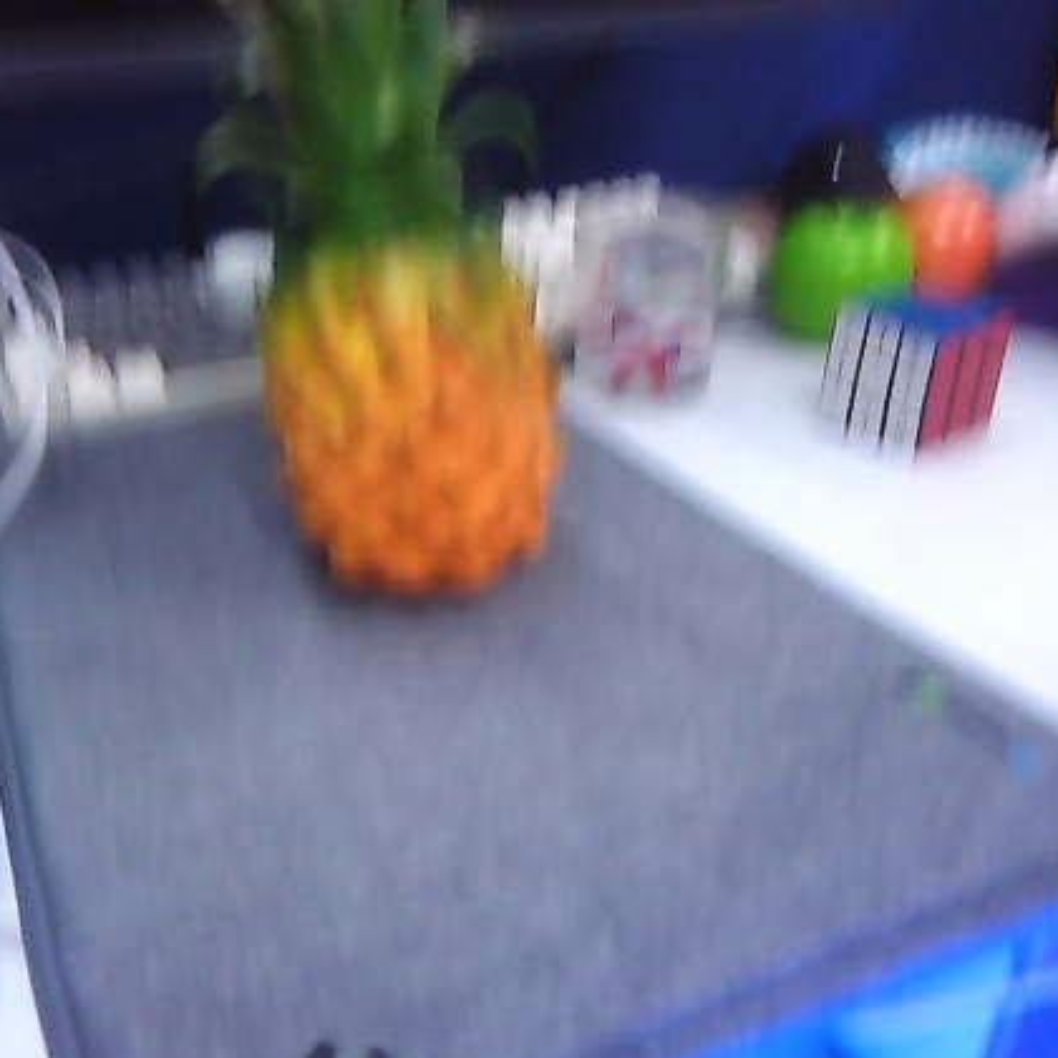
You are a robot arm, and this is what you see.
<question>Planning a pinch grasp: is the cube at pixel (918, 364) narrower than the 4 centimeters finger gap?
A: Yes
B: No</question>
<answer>B</answer>
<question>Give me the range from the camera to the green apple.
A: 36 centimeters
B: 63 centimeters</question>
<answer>B</answer>
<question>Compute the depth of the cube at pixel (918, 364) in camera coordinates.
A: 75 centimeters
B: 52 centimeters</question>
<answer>B</answer>
